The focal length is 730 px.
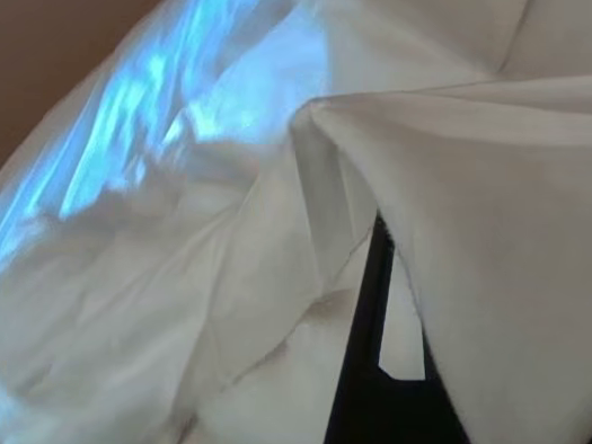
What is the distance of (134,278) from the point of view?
2.497ft

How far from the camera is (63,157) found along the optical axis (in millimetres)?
1622

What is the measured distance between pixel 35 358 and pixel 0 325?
0.067 meters

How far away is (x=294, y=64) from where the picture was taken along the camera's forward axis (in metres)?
0.845

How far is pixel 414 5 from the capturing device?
0.725 m

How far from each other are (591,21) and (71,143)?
122.4cm

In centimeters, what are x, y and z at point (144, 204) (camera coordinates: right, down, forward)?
(-17.2, -2.1, 88.7)

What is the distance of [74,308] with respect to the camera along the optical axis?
76.6 cm

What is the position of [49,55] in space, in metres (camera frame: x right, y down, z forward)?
(-0.826, -0.569, 2.607)

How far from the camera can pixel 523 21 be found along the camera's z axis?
0.785 meters

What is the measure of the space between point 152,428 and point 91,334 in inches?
4.21

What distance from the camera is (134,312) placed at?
725mm

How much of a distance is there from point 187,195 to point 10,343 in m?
0.231

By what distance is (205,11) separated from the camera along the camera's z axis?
5.086 feet

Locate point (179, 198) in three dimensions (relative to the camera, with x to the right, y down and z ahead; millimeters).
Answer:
(-128, -27, 855)

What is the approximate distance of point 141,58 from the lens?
169.9cm
